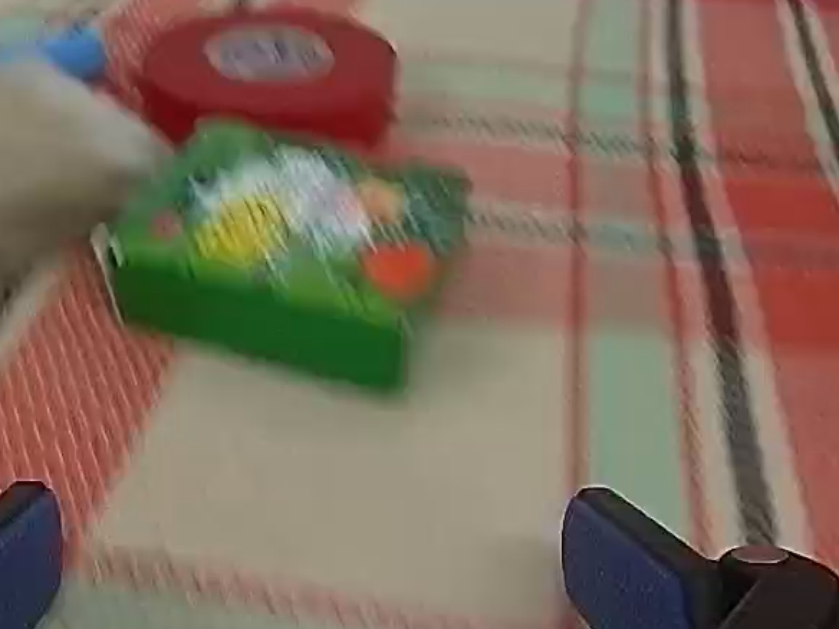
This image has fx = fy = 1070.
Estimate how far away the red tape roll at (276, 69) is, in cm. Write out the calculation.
Physical size ≈ 6.6 cm
Edges: (138, 71), (395, 79)
Apparent size = √((395 - 138)² + (79 - 71)²) = 257 px
Depth = focal length · physical size / apparent size = 1070 · 6.6 / 257 = 27.5 cm
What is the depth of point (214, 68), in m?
0.270
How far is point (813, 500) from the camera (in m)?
0.165
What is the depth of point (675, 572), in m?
0.098
